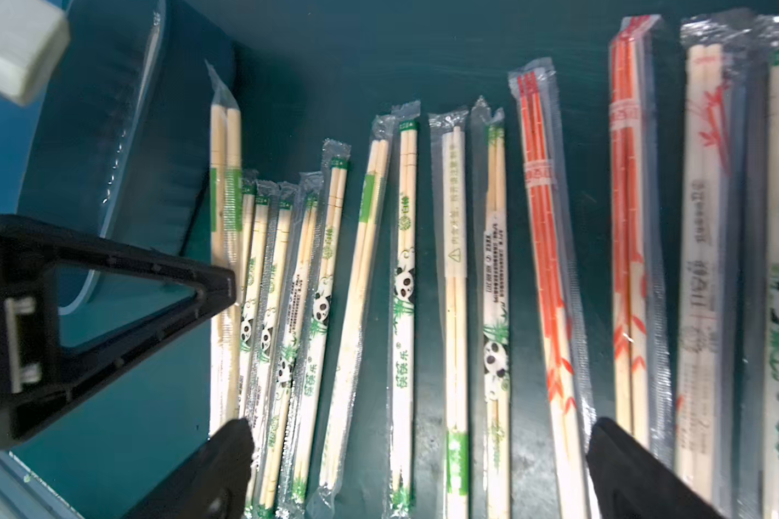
How far is the solid green label located at (370,178) beyond where the jaws currently end, along the gripper axis?
Answer: Approximately 15.7 cm
alignment move for the solid green label located at (370,178)?
Answer: 2.7 cm to the left, then 1.9 cm up
